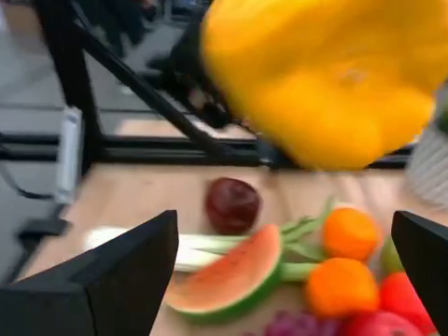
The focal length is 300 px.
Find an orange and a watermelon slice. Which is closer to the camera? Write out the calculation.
Orange: pixel (352, 236), depth ~ 37.0 cm
Watermelon slice: pixel (219, 293), depth ~ 30.7 cm
Compare the depths: 30.7 < 37.0
Answer: watermelon slice
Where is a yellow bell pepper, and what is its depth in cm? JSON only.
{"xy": [329, 69], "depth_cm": 9.5}
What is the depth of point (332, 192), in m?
0.526
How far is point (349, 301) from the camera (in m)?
0.290
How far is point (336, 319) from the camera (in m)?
0.289
